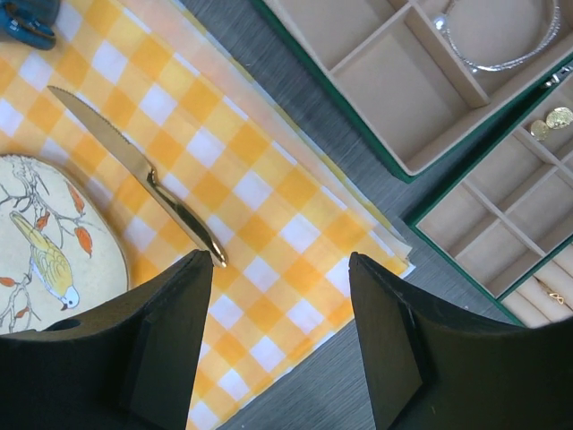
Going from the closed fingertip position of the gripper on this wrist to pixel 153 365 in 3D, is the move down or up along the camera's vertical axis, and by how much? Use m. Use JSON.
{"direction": "down", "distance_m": 0.017}

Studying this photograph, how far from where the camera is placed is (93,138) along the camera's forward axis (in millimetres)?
302

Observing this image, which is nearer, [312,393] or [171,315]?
[171,315]

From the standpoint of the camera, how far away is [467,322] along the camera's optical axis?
7.3cm

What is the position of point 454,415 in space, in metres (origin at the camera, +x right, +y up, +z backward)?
(0.031, -0.037, -0.064)

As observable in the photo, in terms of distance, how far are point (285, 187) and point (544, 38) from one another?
0.680 feet

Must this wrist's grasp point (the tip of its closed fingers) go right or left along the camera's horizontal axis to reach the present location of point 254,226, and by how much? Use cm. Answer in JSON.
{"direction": "left", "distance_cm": 2.4}

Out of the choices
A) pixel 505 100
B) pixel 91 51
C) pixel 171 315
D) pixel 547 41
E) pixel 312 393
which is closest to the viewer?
pixel 171 315

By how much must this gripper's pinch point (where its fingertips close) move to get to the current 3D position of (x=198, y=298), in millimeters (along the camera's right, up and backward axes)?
(-29, -11, 23)

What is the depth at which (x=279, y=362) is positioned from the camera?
1.018 ft

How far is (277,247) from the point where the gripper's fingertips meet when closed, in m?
0.146

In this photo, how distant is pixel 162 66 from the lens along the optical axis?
279 millimetres

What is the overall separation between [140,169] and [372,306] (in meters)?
0.253

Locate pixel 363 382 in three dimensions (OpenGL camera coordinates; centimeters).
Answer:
(6.9, -14.8, -31.3)

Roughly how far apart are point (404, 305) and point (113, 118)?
293 mm

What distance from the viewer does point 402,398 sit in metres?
0.084

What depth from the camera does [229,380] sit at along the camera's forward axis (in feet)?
1.068

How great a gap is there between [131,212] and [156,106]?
0.312ft

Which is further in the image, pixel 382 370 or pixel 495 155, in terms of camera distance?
pixel 495 155

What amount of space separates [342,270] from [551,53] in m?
0.204

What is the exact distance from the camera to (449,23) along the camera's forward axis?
24.5 centimetres

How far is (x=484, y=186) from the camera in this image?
0.874ft

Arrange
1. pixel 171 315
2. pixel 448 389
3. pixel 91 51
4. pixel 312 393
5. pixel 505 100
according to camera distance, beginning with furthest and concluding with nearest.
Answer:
1. pixel 312 393
2. pixel 91 51
3. pixel 505 100
4. pixel 171 315
5. pixel 448 389

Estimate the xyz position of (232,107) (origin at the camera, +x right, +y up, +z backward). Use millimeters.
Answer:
(-43, 86, -276)

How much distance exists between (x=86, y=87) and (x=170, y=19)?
93mm

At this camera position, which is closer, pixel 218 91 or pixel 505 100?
pixel 505 100

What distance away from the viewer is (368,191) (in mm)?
280
